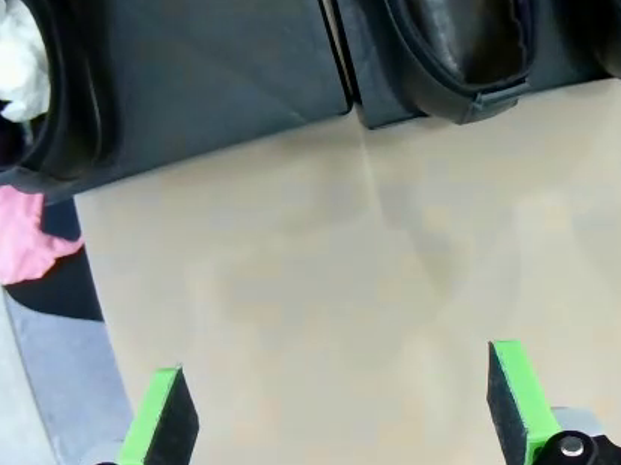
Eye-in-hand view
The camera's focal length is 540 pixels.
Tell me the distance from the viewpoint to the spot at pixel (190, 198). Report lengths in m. around 0.400 m
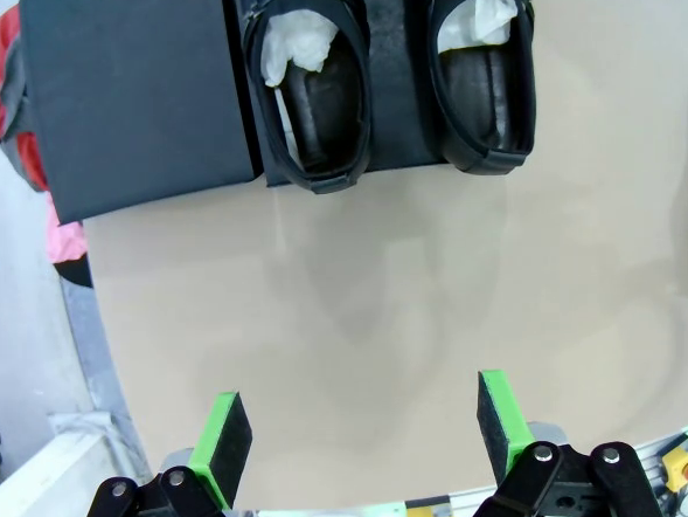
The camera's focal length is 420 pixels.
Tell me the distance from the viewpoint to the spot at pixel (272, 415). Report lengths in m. around 0.440 m
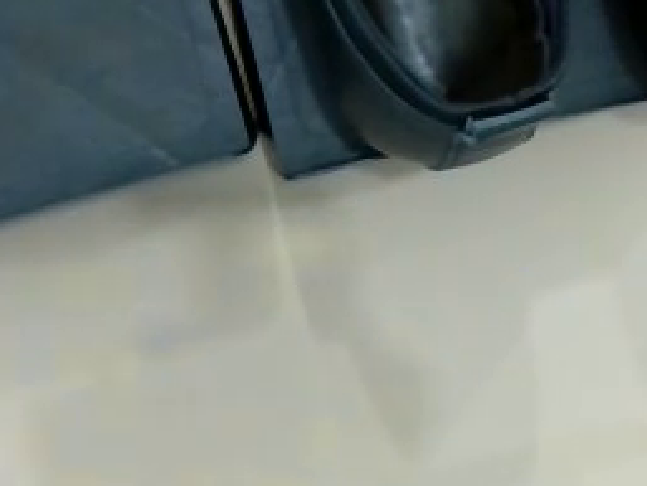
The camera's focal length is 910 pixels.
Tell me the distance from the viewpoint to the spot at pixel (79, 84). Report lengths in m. around 0.316 m
